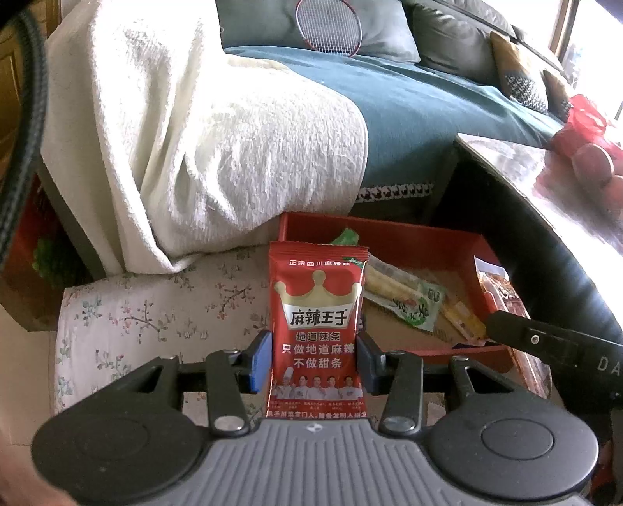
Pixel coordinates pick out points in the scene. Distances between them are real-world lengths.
The vector from the point at (278, 195) to the point at (116, 101) has a length of 19 centimeters.
In camera coordinates, the point at (192, 218) has a depth of 27 centimeters.
Looking at the point at (442, 175) and the point at (318, 397), the one further back is the point at (442, 175).
From the viewpoint, the point at (468, 308) is farther than the point at (94, 373) by approximately 13 centimeters.
The point at (278, 195) and the point at (116, 101) differ in depth, and the closer of them is the point at (116, 101).
In the real scene, the point at (318, 397) and the point at (94, 373) are separated by 26 centimeters, point to point.
